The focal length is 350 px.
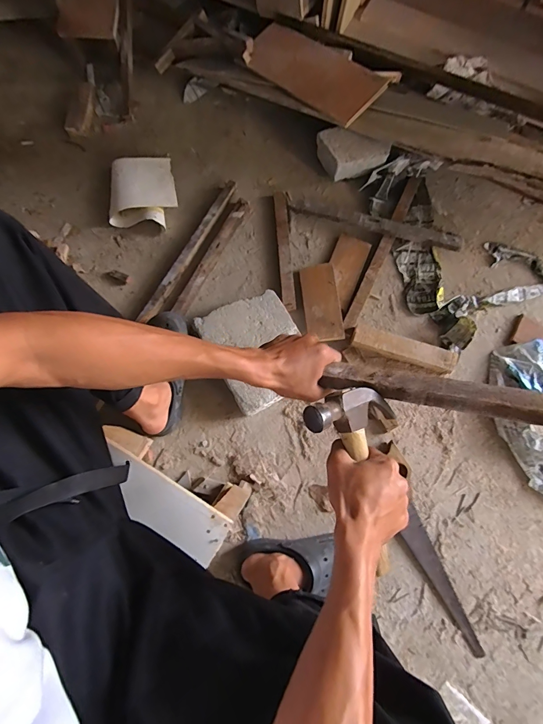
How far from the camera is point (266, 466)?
30.41 inches

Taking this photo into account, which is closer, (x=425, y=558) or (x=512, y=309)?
(x=425, y=558)

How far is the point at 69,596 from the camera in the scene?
0.34 meters

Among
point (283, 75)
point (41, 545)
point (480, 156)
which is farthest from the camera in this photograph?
point (283, 75)

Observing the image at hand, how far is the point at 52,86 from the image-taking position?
3.343ft

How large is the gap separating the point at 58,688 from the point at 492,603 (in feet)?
2.58

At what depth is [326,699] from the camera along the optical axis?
256mm

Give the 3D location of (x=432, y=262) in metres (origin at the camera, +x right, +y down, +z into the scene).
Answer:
(0.419, -0.258, 0.904)

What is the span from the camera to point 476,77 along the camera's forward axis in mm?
1004

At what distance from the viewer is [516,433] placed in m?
0.77

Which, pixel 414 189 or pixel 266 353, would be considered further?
pixel 414 189

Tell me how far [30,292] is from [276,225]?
63.9 cm

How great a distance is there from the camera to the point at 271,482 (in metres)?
0.76

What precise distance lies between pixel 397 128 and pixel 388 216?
22.0cm

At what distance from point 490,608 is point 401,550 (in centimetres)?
19.4

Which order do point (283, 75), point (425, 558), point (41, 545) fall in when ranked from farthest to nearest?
point (283, 75) > point (425, 558) > point (41, 545)

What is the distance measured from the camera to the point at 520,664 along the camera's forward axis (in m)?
0.68

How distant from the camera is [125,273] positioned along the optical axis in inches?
34.49

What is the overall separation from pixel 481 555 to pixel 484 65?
130.8cm

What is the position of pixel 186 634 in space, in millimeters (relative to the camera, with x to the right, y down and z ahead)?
(-92, 295, 377)

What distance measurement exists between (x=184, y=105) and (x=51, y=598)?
1224 mm

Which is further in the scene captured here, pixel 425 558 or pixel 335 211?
pixel 335 211

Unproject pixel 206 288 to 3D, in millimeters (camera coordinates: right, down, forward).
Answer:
(-165, -186, 886)
